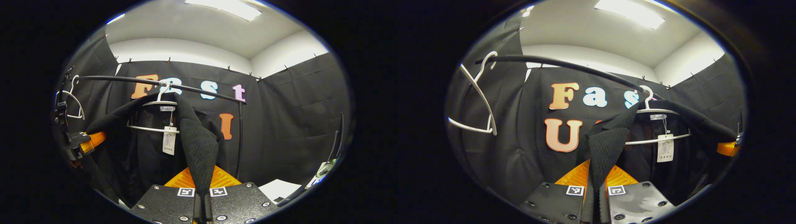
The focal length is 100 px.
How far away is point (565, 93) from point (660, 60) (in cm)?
243.6

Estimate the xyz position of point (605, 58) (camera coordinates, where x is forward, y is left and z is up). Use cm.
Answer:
(160.5, -15.6, 116.0)

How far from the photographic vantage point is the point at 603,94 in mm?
881

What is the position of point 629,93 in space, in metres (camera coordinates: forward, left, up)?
(0.955, -0.334, 0.231)

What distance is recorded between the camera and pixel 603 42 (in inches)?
57.76

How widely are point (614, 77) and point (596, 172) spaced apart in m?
0.23

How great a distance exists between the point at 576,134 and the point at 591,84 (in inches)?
20.76

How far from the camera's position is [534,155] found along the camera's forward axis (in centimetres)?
64.6

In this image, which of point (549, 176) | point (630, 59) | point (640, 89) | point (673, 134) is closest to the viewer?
point (673, 134)

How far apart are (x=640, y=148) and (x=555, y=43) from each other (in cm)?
225.7

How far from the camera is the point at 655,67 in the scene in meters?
2.03

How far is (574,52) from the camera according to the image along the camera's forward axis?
1452mm

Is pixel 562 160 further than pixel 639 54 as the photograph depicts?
No

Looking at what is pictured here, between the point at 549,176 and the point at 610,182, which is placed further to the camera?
the point at 549,176

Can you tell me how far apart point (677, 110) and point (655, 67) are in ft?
8.75

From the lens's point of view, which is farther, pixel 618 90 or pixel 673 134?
pixel 618 90

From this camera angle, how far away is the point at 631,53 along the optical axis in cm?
171.3

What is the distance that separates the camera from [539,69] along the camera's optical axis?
84.3cm

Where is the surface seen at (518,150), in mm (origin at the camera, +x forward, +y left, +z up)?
(581, 648, -344)

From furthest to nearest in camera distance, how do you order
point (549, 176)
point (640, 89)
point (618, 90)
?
point (618, 90) > point (549, 176) > point (640, 89)

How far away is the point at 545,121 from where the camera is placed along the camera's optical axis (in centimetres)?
72.6

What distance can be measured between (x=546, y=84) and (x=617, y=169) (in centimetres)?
94.5

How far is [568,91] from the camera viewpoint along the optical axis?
811 mm
